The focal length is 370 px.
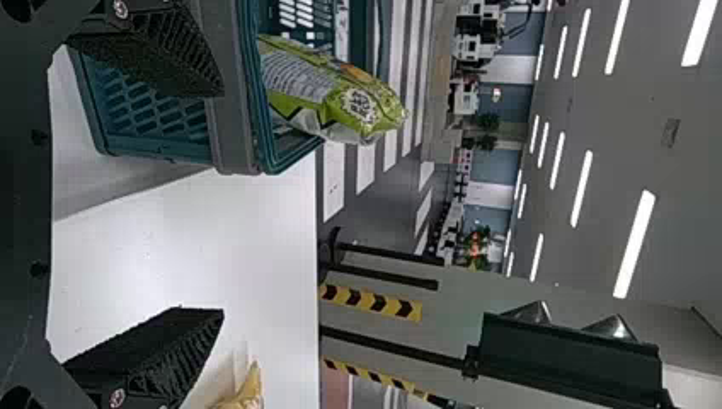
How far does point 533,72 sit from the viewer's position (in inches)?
526.30

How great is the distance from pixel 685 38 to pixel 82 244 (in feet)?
15.646

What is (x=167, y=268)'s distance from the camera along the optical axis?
1.321 feet

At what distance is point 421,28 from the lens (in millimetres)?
5125

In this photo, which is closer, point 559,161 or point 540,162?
point 559,161

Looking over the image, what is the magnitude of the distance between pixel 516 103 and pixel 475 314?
13.041m

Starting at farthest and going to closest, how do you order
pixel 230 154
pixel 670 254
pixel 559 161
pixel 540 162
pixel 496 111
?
pixel 496 111
pixel 540 162
pixel 559 161
pixel 670 254
pixel 230 154

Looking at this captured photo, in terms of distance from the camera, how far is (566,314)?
261.7 centimetres

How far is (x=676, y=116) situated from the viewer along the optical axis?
3341mm

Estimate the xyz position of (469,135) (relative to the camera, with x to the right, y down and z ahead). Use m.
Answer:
(4.213, -2.632, 14.408)

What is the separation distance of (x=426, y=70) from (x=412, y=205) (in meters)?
2.282

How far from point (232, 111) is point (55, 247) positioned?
18.7 centimetres

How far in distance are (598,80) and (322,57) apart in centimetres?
696.7

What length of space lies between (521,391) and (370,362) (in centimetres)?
107.0

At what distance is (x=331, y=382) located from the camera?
3073 mm

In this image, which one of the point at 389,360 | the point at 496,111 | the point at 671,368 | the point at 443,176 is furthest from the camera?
the point at 496,111

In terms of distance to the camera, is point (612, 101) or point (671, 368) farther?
point (612, 101)

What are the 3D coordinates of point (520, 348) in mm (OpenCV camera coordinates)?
(728, 668, 1681)

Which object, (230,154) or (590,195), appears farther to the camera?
(590,195)

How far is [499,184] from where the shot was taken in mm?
14428

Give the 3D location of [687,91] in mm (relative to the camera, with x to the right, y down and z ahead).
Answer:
(2876, -987, 3231)

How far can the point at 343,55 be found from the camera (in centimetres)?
269.8

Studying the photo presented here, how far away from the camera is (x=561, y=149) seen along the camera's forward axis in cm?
791.1
